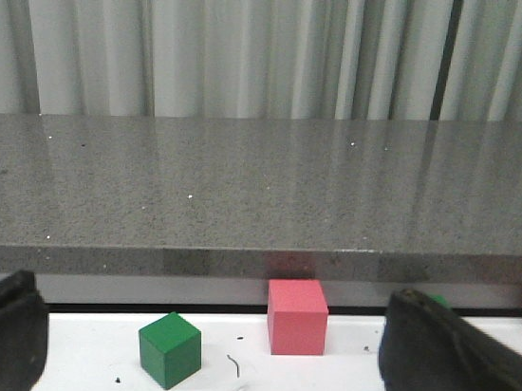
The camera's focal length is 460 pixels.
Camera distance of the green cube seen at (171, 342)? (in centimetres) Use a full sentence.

The green cube seen at (171, 342) has a depth from the camera of 47.0 centimetres.

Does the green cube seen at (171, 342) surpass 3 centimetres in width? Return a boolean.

True

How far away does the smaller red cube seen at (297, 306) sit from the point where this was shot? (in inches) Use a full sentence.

The z-distance from the camera to the smaller red cube seen at (297, 306) is 20.0 inches.

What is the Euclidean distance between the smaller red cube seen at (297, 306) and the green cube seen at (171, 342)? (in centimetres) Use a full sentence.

In the real scene, the smaller red cube seen at (297, 306) and the green cube seen at (171, 342) are separated by 14.1 centimetres, point to point.

